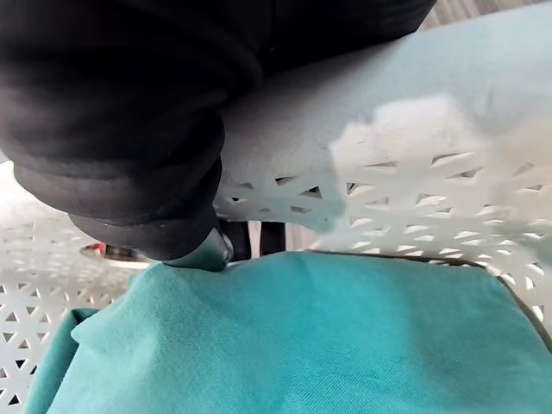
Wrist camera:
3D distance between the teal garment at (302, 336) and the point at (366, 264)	0.047 metres.
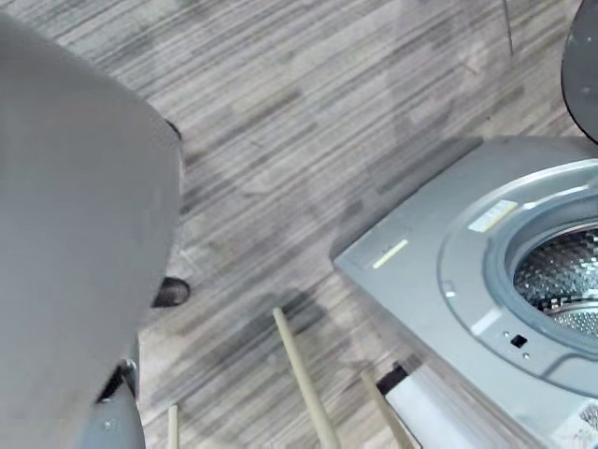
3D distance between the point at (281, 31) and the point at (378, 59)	0.262 metres.
